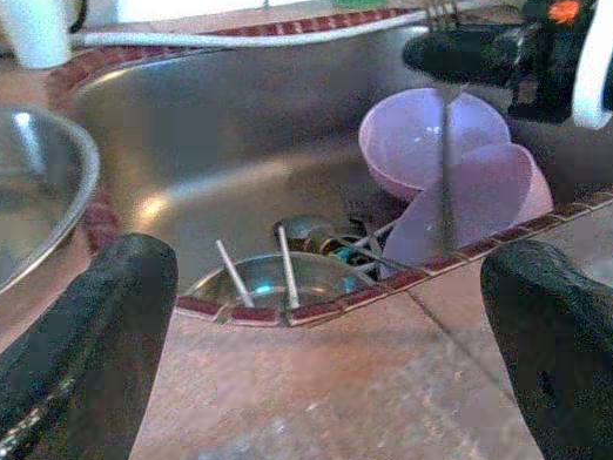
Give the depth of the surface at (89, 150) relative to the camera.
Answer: 19.6 centimeters
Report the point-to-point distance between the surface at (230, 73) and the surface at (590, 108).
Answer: 30.1 centimeters
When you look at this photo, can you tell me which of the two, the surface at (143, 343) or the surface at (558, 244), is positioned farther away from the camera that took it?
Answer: The surface at (558, 244)
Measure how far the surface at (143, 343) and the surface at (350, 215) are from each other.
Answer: 38.4 centimeters
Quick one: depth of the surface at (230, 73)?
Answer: 42.7 centimeters
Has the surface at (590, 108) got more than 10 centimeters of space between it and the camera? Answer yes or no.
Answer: Yes
